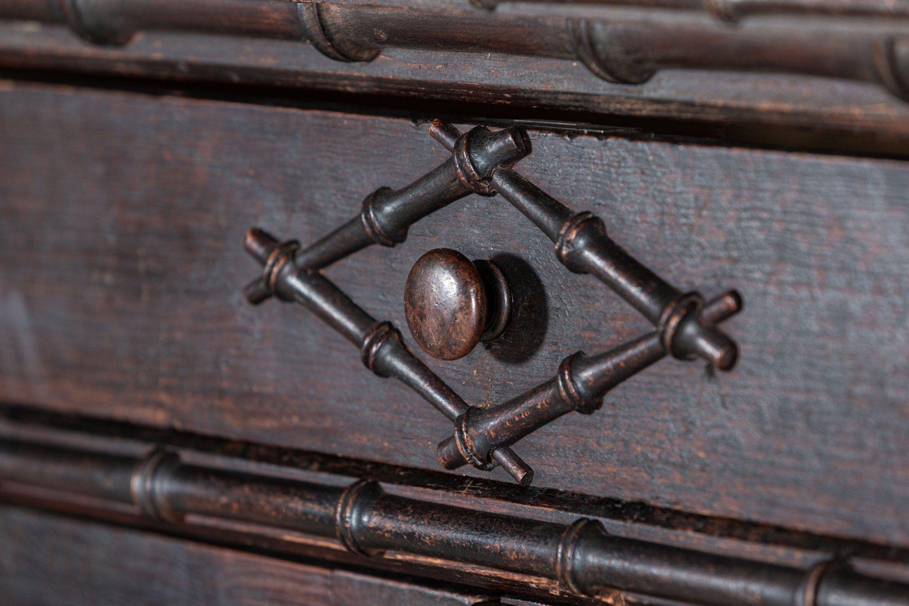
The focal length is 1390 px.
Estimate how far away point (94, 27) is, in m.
0.404
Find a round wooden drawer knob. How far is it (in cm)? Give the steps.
Pixel: (454, 303)
Opposite edges: (407, 279), (504, 328)
Span in pixels = √((504 − 407)² + (328 − 279)²) = 109 px
Real span ≈ 2.8 cm
Depth = focal length × real span ÷ span in pixels = 1390 × 2.8 ÷ 109 = 35.7 cm
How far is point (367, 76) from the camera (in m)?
0.379
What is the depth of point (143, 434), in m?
0.443
